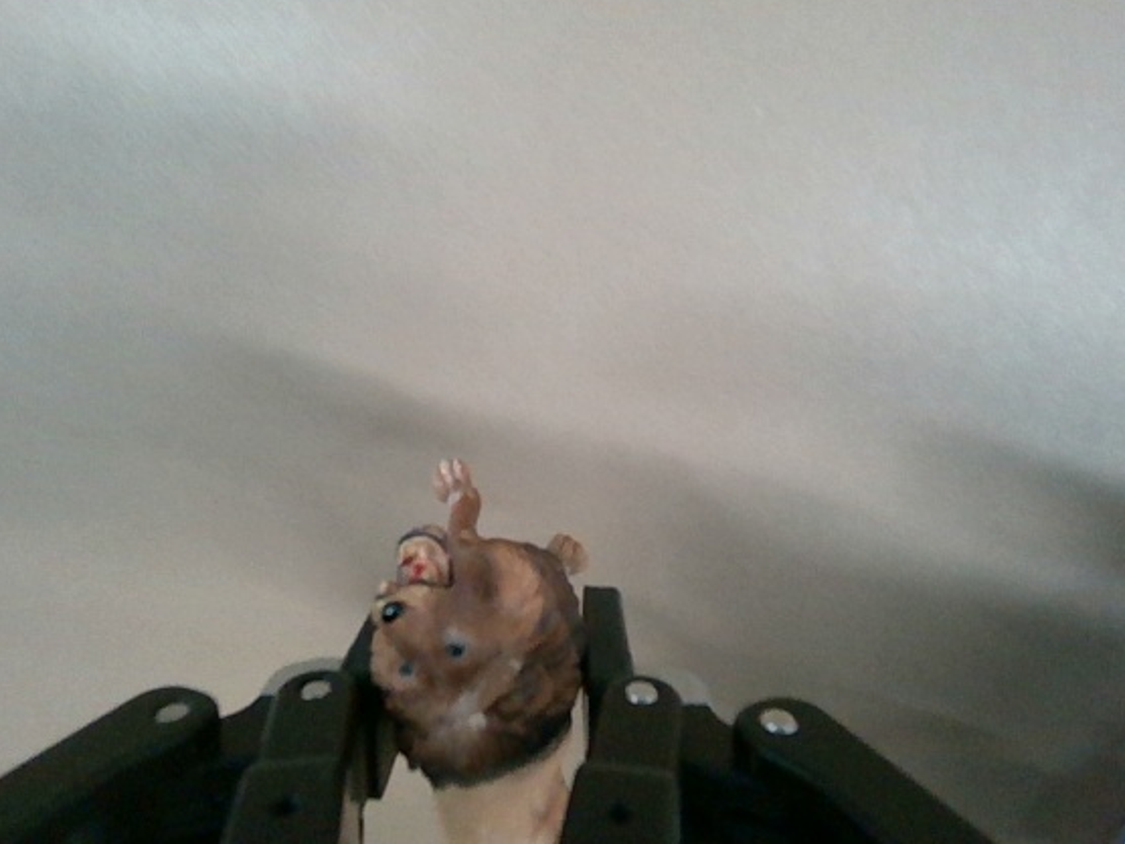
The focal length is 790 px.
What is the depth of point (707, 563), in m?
0.253
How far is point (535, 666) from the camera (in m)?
0.114
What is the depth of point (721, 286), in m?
0.235
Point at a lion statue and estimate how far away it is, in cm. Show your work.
Pixel: (484, 650)
Edges: (371, 653), (581, 650)
Size in pixels = sqrt((581 - 371)^2 + (653 - 650)^2) = 210 px
Real size ≈ 3.2 cm
Depth = focal length * real size / size in pixels = 790 * 3.2 / 210 = 12.0 cm
